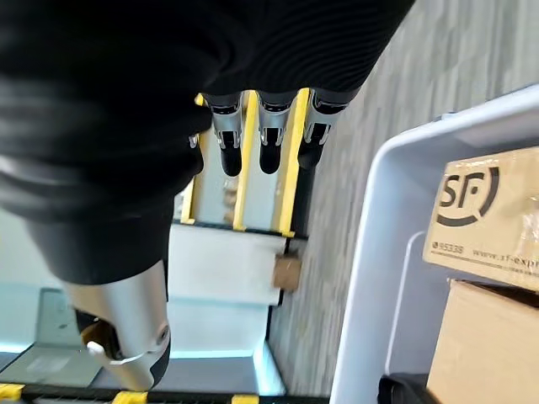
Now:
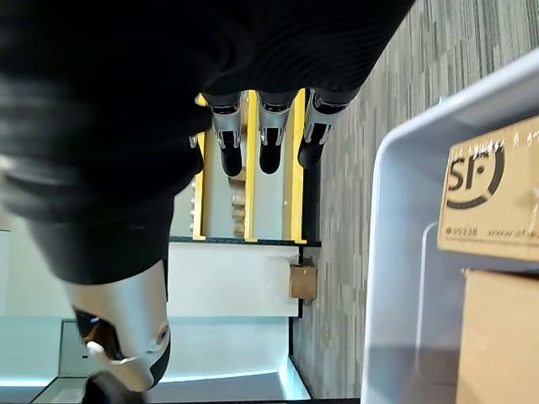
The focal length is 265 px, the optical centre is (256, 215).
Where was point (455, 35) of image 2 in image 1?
[469, 49]
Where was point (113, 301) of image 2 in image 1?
on the gripper
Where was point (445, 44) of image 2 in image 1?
[459, 56]
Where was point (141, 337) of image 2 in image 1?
on the gripper
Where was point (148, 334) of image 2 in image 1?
on the gripper
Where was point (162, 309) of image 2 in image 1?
on the gripper
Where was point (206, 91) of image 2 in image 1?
on the gripper
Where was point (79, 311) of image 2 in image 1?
on the gripper
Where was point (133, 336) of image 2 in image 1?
on the gripper
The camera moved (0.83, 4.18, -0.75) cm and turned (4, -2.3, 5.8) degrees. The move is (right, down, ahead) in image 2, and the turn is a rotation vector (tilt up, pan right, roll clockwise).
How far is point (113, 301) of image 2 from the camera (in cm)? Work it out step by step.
Same point in image 1: it moves with the camera, so can't triangulate
Depth ≈ 6.6 cm
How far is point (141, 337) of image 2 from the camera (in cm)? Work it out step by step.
Same point in image 1: it moves with the camera, so can't triangulate
Depth ≈ 7.5 cm
